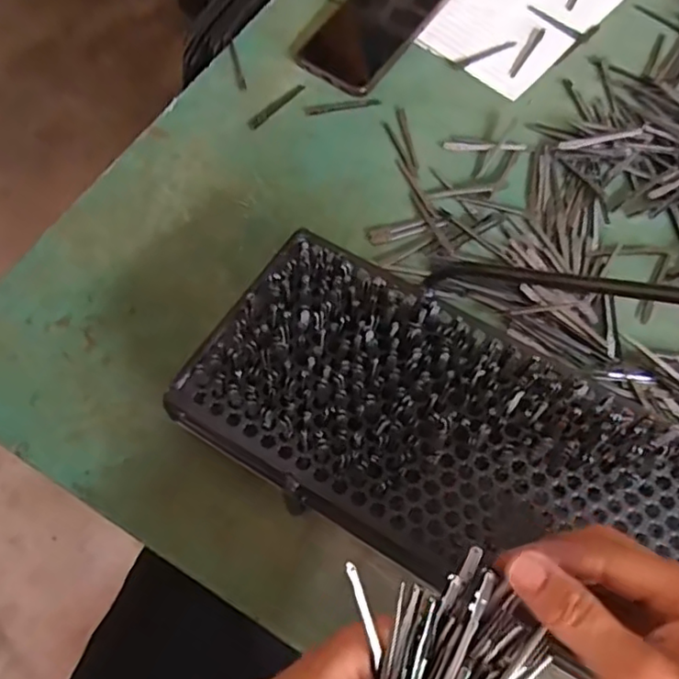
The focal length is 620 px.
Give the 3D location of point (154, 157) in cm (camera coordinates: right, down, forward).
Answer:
(-15.5, -15.2, 51.8)

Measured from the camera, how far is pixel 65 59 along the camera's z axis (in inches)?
55.11

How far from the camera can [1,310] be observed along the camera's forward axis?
0.446 metres

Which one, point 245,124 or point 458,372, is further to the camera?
point 245,124

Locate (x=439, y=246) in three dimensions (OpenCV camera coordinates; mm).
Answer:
(76, -71, 471)

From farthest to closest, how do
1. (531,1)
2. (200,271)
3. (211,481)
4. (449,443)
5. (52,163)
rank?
(52,163), (531,1), (200,271), (211,481), (449,443)

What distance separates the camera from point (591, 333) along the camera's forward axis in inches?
17.37

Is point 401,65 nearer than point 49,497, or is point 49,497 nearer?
point 401,65

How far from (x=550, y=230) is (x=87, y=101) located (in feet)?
4.110

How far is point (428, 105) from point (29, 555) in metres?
0.883

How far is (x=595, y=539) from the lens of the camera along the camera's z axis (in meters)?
0.264

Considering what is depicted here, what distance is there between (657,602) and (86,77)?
1.527 m

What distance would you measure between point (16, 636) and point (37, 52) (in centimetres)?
120.2

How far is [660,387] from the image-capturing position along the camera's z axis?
424mm

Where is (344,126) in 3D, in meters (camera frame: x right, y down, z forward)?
(0.004, -0.184, 0.535)

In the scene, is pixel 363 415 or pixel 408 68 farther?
pixel 408 68

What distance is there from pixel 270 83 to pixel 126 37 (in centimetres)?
109.7

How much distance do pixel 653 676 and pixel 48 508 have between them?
3.176 feet

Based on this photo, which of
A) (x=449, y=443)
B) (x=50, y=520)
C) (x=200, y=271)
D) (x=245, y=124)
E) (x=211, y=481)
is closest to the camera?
(x=449, y=443)

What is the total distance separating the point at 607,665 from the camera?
22.3cm

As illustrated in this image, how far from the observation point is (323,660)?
26.7 centimetres

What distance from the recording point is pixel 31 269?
0.469 metres

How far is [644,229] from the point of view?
48.5 centimetres
